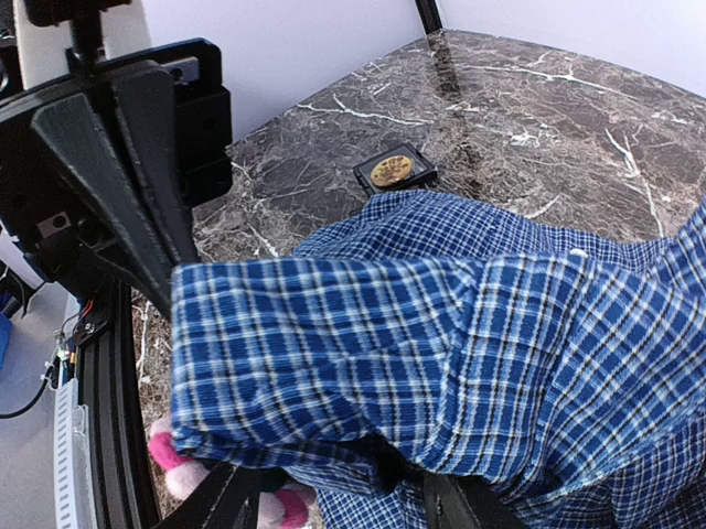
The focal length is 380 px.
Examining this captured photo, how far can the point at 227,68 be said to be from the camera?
54.7 centimetres

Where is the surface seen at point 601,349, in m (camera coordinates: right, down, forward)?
(0.056, 0.018, 0.067)

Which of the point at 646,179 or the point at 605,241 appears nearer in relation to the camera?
the point at 605,241

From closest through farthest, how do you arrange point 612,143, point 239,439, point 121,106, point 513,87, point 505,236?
point 239,439 → point 121,106 → point 505,236 → point 612,143 → point 513,87

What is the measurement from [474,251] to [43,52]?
215mm

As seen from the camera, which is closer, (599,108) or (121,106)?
(121,106)

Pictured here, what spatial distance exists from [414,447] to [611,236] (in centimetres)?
26.2

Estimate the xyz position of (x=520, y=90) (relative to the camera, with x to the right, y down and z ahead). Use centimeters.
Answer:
(22.2, -21.9, 40.3)

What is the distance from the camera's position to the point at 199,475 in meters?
0.104

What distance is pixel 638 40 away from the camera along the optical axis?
1.058 feet

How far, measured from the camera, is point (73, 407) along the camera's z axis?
1.092 feet

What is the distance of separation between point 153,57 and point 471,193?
0.279m

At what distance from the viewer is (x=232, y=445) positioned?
0.205 ft

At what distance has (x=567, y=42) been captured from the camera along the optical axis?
1.406ft

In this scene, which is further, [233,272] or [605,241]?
[605,241]

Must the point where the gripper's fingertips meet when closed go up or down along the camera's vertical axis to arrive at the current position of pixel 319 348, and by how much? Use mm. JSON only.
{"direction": "up", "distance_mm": 37}

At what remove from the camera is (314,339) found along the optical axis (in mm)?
69

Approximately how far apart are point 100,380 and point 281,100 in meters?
0.524

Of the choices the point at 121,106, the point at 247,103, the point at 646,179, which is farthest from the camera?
the point at 247,103

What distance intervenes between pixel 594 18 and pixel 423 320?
1.842 ft

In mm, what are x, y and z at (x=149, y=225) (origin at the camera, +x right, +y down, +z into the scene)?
(-47, -10, 83)

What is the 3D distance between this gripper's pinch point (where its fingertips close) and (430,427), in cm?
3.6

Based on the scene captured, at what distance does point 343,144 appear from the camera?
458 millimetres

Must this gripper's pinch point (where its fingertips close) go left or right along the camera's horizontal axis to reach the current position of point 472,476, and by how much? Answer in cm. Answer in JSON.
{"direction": "right", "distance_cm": 2.8}

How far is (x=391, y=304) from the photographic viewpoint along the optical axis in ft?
0.243

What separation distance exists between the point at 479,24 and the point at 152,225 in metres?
0.714

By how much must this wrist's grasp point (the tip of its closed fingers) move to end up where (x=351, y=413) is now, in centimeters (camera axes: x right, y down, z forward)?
(0.1, -2.4, -2.6)
